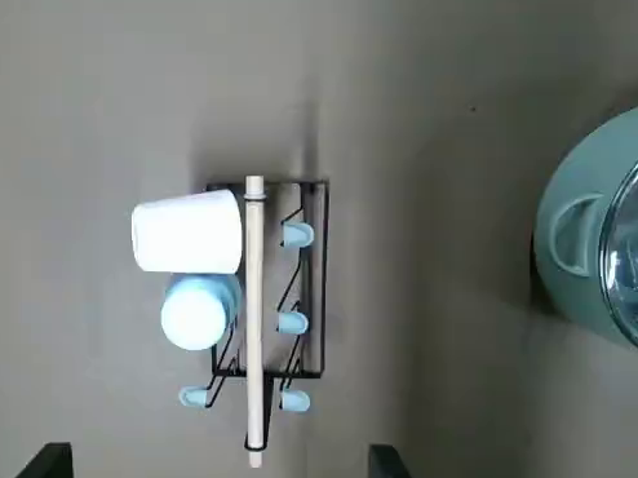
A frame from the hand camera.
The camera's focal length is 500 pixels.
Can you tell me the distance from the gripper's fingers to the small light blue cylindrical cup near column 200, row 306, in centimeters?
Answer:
27.1 cm
